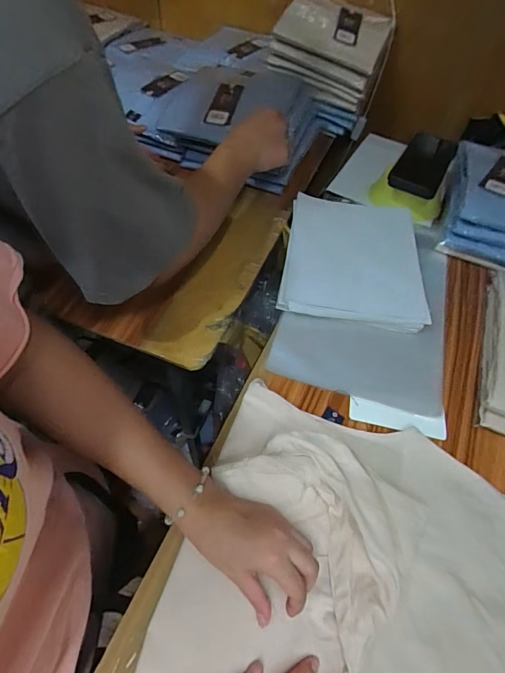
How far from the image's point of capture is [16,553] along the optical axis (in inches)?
7.21

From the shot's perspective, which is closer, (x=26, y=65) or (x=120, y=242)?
(x=26, y=65)

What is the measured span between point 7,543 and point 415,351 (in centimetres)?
52.7

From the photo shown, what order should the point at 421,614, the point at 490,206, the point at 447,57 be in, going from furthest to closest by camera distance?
the point at 447,57 → the point at 490,206 → the point at 421,614

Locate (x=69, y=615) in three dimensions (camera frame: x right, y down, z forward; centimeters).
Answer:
(-13.7, 20.9, 30.3)

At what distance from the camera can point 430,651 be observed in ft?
1.210

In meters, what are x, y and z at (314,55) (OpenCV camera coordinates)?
(0.121, -0.551, 0.791)

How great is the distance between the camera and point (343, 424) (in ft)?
1.641

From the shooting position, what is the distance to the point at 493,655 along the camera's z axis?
369 millimetres

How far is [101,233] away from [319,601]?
40.6 centimetres

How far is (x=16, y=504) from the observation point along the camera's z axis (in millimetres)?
184

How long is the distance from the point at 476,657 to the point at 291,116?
815 millimetres

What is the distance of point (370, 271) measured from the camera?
0.642 meters

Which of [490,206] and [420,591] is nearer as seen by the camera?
[420,591]

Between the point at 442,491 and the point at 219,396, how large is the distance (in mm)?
396

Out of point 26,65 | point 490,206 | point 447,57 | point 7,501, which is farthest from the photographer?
point 447,57

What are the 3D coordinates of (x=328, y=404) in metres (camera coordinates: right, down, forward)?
(0.096, 0.086, 0.513)

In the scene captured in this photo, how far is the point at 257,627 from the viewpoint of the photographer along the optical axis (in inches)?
14.69

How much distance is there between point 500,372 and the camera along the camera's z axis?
489 millimetres

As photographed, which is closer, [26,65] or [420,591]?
[26,65]

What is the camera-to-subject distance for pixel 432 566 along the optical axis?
16.15 inches

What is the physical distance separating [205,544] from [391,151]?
2.766 ft

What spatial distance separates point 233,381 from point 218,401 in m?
0.045
